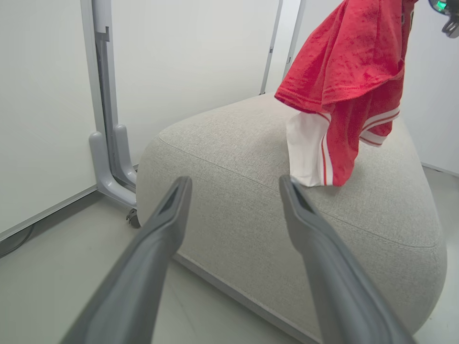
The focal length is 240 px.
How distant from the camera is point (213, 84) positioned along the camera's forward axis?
1.041 metres

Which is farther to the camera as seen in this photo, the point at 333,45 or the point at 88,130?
the point at 88,130

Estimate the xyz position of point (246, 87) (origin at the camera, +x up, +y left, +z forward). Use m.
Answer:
(0.488, -0.100, 1.326)

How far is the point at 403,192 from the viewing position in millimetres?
354

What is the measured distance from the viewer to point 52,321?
0.471 m

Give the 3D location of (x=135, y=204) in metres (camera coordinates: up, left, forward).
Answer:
(-0.094, 0.272, 0.693)

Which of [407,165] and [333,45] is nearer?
[333,45]

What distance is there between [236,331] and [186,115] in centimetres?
76.9

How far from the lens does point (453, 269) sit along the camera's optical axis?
0.728 meters

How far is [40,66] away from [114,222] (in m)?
0.436

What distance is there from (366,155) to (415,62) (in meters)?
1.023

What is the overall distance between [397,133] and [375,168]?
0.310 meters

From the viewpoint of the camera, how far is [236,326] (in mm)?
504

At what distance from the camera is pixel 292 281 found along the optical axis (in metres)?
0.359

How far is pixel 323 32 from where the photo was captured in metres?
0.292

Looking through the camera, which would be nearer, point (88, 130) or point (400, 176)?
point (400, 176)

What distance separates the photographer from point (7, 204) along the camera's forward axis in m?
0.526

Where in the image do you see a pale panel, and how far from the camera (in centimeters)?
(9, 95), 45.6 centimeters
